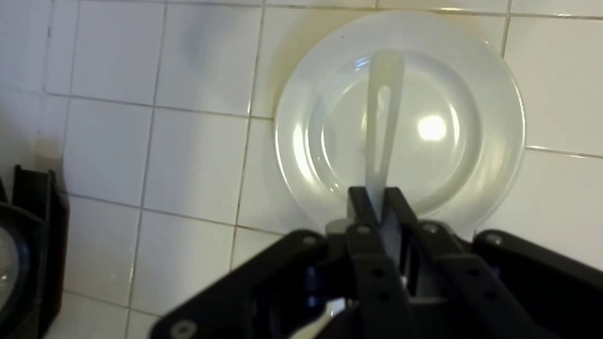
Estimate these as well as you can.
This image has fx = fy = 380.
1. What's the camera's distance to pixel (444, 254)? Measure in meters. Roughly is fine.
around 0.11 meters
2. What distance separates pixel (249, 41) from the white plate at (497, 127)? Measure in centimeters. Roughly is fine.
around 25 centimeters
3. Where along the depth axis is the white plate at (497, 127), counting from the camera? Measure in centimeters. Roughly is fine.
around 32 centimeters
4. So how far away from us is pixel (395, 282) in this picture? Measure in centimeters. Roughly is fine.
around 9 centimeters
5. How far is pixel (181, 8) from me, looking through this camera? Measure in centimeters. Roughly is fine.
around 41 centimeters
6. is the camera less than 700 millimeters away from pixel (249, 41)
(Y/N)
Y
